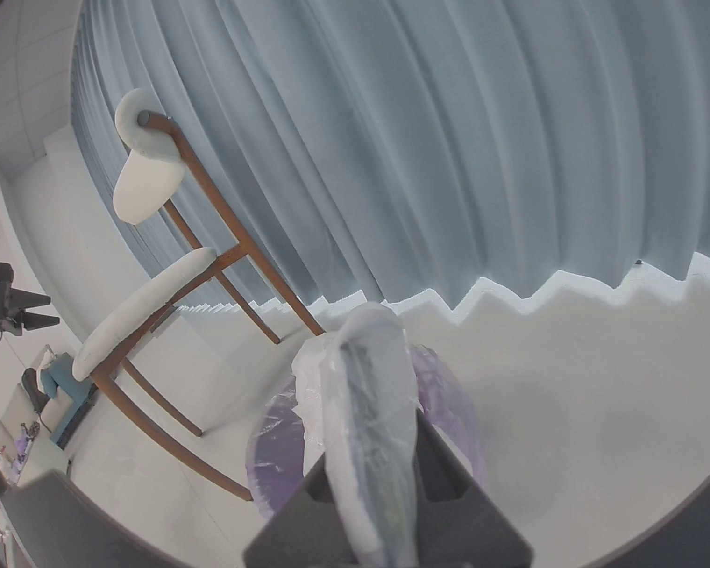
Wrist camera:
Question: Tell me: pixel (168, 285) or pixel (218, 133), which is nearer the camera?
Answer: pixel (168, 285)

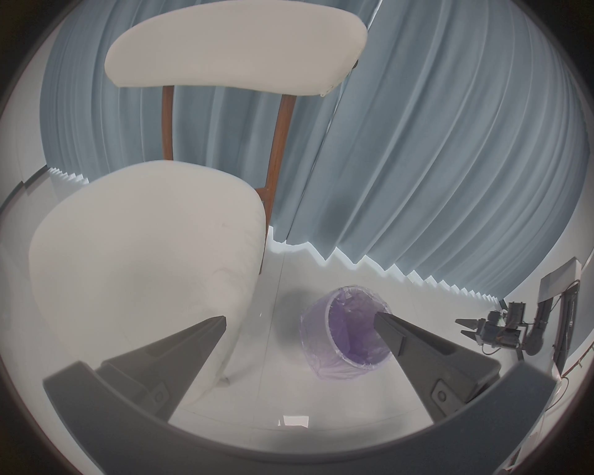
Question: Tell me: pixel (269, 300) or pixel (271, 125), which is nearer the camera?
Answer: pixel (271, 125)

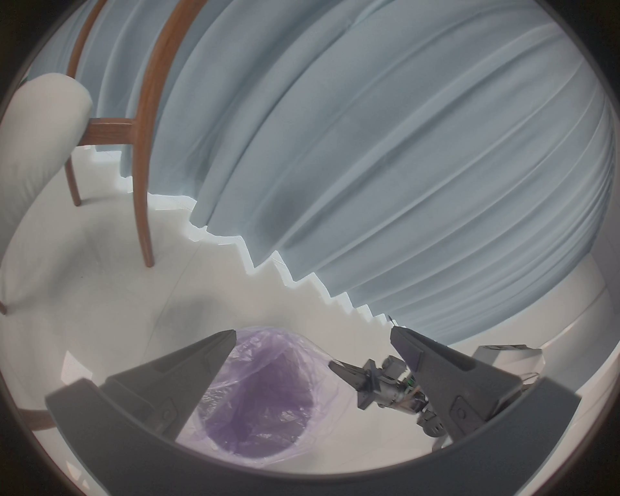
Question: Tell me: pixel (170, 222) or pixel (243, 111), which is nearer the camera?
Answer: pixel (243, 111)

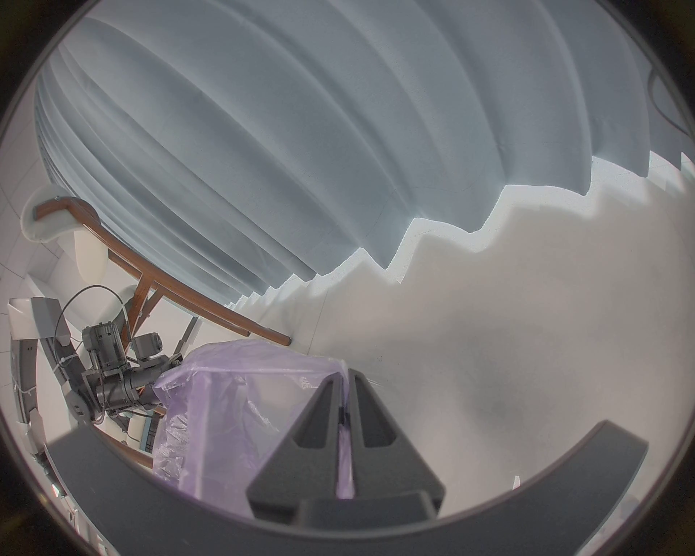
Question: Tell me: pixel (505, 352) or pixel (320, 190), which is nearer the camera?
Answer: pixel (505, 352)

